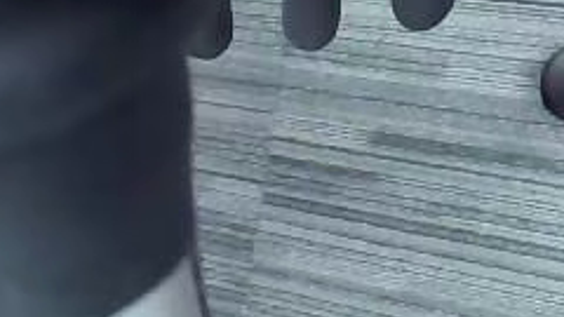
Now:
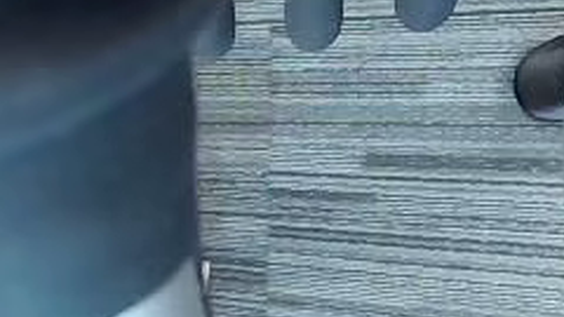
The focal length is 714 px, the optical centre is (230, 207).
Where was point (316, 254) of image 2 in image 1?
[307, 228]
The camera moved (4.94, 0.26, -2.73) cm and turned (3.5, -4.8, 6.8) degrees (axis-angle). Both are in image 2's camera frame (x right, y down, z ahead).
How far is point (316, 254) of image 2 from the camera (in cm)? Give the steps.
Match in image 1: (307, 228)
Lens distortion: small
Corrected for the turn = (307, 228) rotated by (-3.5, 4.8, -6.8) degrees = (373, 259)
Disparity in x = 373 − 316 = 57 px
Pixels from centre = 373 − 230 = 143 px
Depth = (focal length × move right − pixels from centre × move ahead) / disparity = (714 × 4.94 − 143 × (-2.73)) / 57 = (3527.16 − (-390.39)) / 57 = 3917.55 / 57 = 68.7 cm
